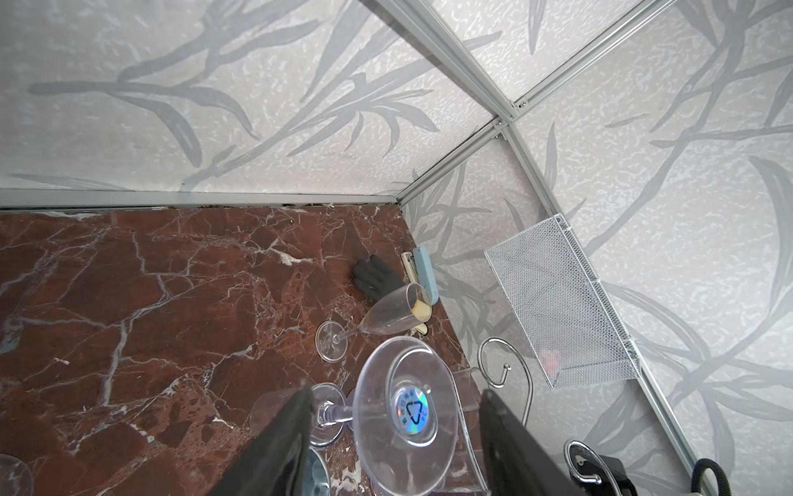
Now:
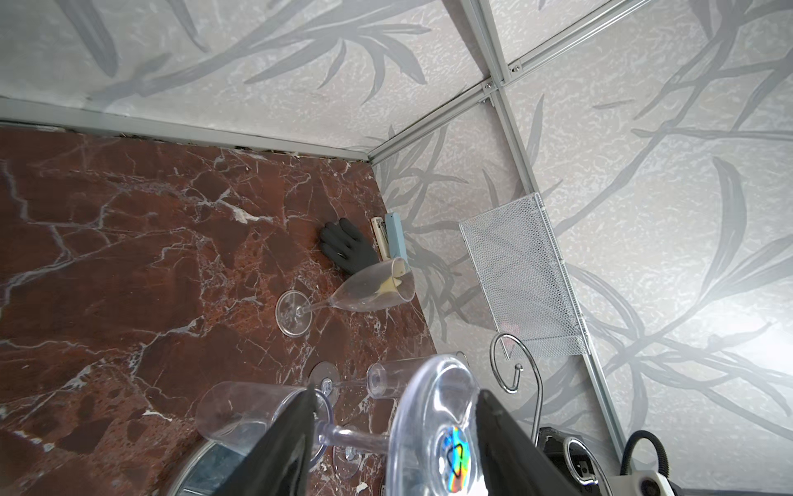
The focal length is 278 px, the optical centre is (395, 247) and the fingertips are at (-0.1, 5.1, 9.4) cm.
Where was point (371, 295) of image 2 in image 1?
[393, 319]
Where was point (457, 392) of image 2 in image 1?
[420, 365]
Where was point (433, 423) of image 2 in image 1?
[393, 384]
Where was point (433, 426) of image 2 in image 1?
[393, 385]
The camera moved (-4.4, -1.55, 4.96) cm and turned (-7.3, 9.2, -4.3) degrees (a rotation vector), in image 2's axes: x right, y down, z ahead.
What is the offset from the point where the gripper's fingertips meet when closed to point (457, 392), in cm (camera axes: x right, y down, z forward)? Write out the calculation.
In image 1: (420, 365)
Lens distortion: small
With the camera's turn undone = (420, 365) rotated by (7.3, -9.2, 4.3) degrees = (368, 325)
Parallax in x = 368 - 457 = -89 px
Pixels from centre = 368 - 395 = -27 px
Depth = (focal length * move right - pixels from centre * move ahead) / parallax = (278 * (-4.4) - (-27) * 4.96) / (-89) = (-1223.2 - (-133.92)) / (-89) = -1089.28 / (-89) = 12.2 cm
Right of the camera: about 2.8 cm
Down from the camera: about 5.9 cm
From the fingertips = (right, down, depth) - fingertips = (2.8, 5.9, 12.2) - (-0.1, 5.1, 9.4) = (2.9, 0.8, 2.8) cm
Is that point where the fingertips would close? no
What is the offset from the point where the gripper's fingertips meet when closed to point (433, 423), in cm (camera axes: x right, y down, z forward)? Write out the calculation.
In image 1: (393, 384)
Lens distortion: small
With the camera's turn undone = (393, 384) rotated by (7.3, -9.2, 4.3) degrees = (341, 342)
Parallax in x = 341 - 433 = -92 px
Pixels from centre = 341 - 395 = -54 px
Depth = (focal length * move right - pixels from centre * move ahead) / parallax = (278 * (-4.4) - (-54) * 4.96) / (-92) = (-1223.2 - (-267.84)) / (-92) = -955.36 / (-92) = 10.4 cm
Right of the camera: about 1.4 cm
Down from the camera: about 6.2 cm
From the fingertips = (right, down, depth) - fingertips = (1.4, 6.2, 10.4) - (-0.1, 5.1, 9.4) = (1.5, 1.1, 1.0) cm
Is that point where the fingertips would close? maybe
